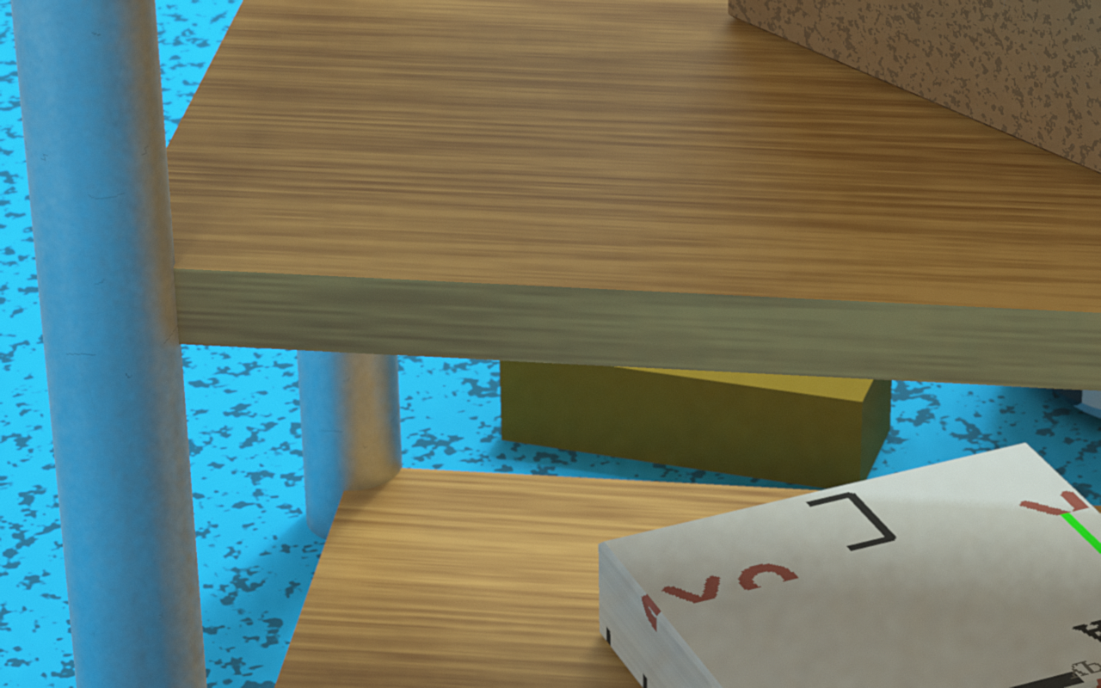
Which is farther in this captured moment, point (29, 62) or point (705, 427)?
point (705, 427)

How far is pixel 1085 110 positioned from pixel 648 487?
0.650ft

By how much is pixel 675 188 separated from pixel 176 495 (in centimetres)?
8.6

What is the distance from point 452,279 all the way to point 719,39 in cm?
9.1

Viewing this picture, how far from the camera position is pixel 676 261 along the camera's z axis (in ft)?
1.687

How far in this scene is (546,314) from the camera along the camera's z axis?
0.511 metres

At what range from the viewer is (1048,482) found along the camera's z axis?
671 mm

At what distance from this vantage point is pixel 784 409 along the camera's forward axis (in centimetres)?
72.8

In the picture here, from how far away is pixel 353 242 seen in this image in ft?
1.709

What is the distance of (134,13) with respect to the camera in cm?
49.1

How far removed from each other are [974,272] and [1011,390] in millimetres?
261

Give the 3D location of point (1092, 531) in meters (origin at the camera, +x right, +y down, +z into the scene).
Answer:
(0.098, 0.034, 0.656)

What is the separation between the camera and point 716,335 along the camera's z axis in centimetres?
50.9

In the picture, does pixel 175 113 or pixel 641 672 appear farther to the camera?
pixel 175 113

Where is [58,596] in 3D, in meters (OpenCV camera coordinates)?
(-0.095, 0.049, 0.703)

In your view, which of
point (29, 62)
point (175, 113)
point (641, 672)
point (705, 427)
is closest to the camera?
point (29, 62)

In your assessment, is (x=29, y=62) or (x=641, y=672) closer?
(x=29, y=62)

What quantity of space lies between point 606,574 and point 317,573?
0.204 ft

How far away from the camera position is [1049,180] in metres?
0.535

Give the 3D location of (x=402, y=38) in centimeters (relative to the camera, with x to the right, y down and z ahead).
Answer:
(-2.4, -4.9, 58.4)

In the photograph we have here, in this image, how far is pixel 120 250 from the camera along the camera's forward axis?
1.656 feet

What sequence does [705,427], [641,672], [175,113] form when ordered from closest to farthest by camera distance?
[641,672], [705,427], [175,113]

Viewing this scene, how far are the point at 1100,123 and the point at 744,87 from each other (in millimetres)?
61
